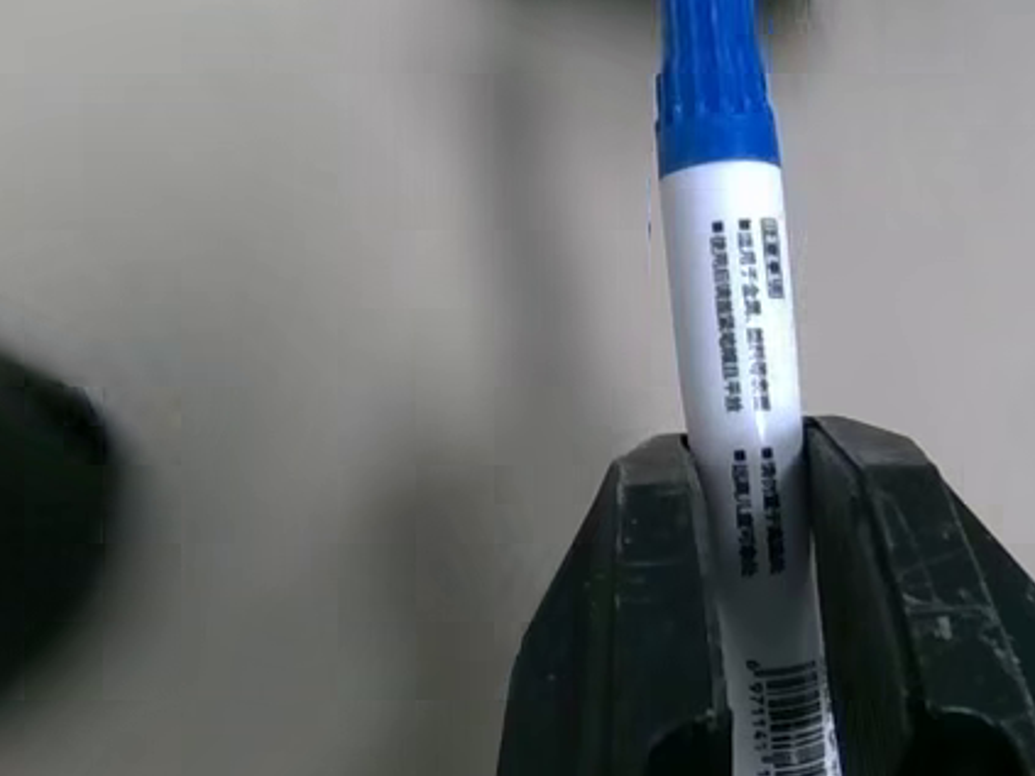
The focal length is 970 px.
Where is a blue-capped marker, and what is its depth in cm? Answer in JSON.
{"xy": [718, 152], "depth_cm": 9.6}
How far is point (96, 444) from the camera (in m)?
0.150
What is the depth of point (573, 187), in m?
0.161
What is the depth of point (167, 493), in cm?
14.7
